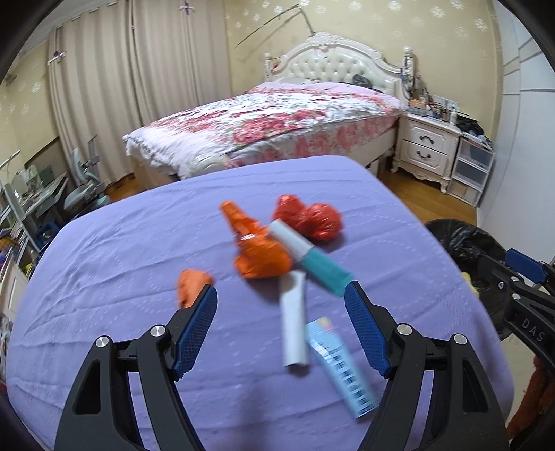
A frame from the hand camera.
Give the depth of the surface at <422, 245> relative to the camera. I need it in meters. Answer: 0.208
Give the depth of the surface at <235, 151> relative to the camera. I need it in meters. Answer: 0.550
Give the depth of the surface at <254, 392> relative to the camera. I need it in meters. Answer: 0.123
Give the depth of the surface at <370, 385> relative to the camera. I need it in meters. Answer: 0.115
Give the depth of the surface at <284, 331> relative to the camera. I need it in meters. Answer: 0.151
Give the depth of the surface at <221, 332> relative to the camera. I need it in meters. Answer: 0.161
